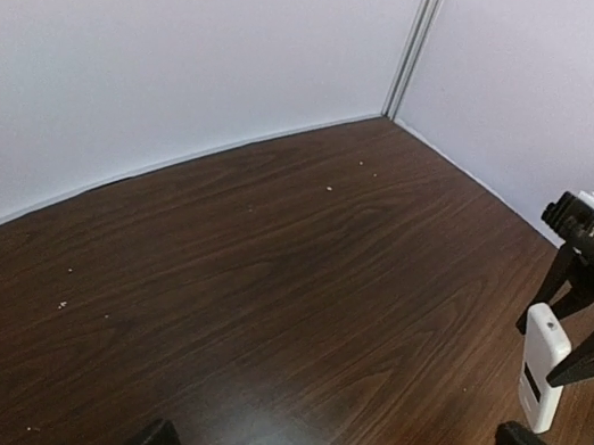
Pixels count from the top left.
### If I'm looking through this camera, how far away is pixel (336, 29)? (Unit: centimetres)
65.4 cm from the camera.

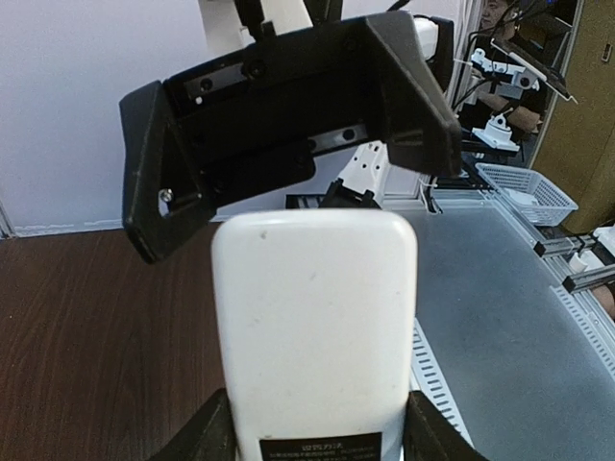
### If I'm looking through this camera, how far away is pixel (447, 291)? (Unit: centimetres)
50.9 cm from the camera.

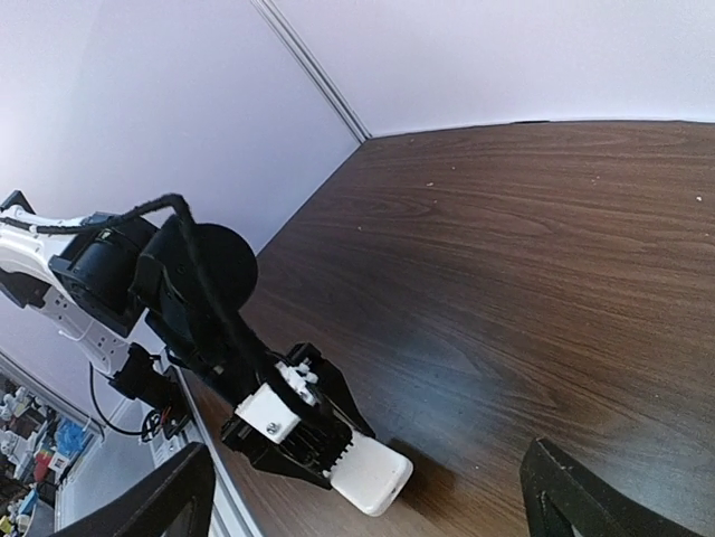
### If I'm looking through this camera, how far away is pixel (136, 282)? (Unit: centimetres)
21.8 cm from the camera.

